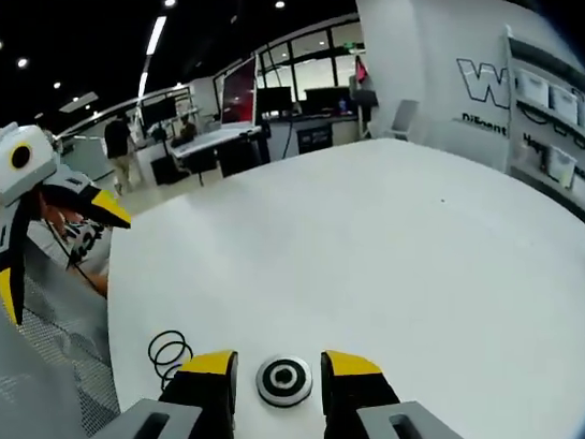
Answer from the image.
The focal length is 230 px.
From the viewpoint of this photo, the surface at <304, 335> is 18.5 cm away.
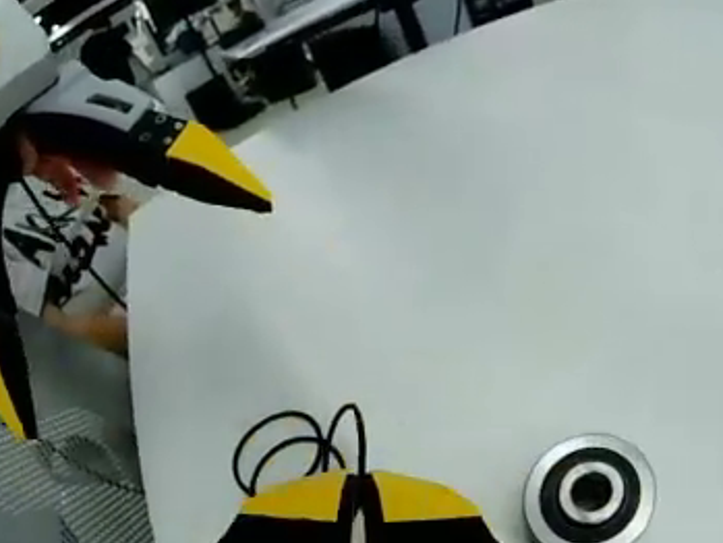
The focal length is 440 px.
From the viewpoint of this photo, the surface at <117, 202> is 69.2 cm away.
